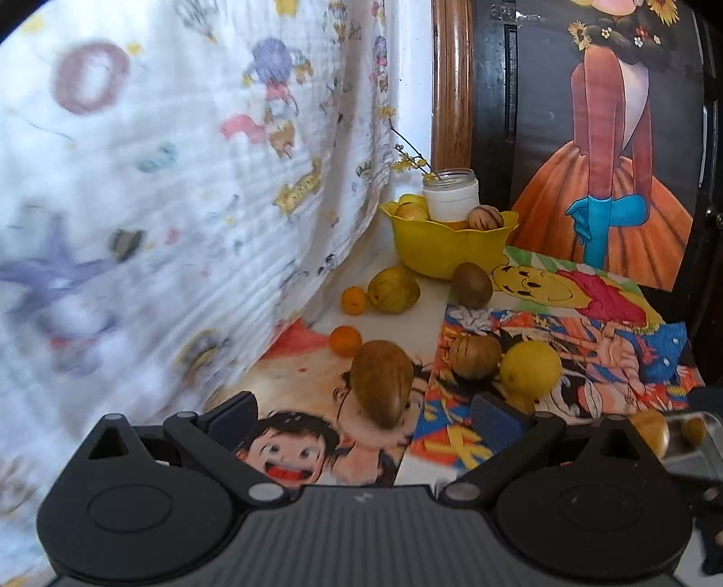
1. Give me the depth of the hanging cloth @ [135, 181]. Tell me briefly.
4.3 inches.
2. From where this photo was taken, how far away is the point at [468, 328]? Answer in a sentence.
It's 15.2 inches away.
3. I'd like the distance from the camera to the point at [579, 230]. Tell me briefly.
Depth: 28.6 inches.
